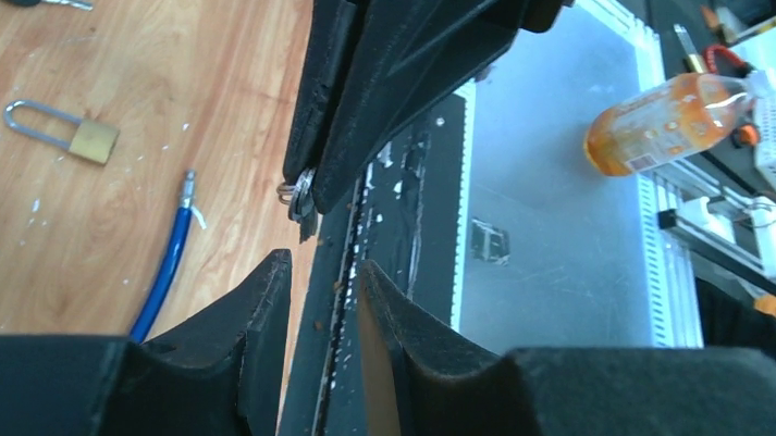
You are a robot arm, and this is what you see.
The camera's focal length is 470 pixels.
Which image direction, right or left, takes a centred tool toward the brass padlock?
Answer:
left
To blur out the brass padlock for privacy, which half of the image can stay sharp, right or left?
Answer:
right
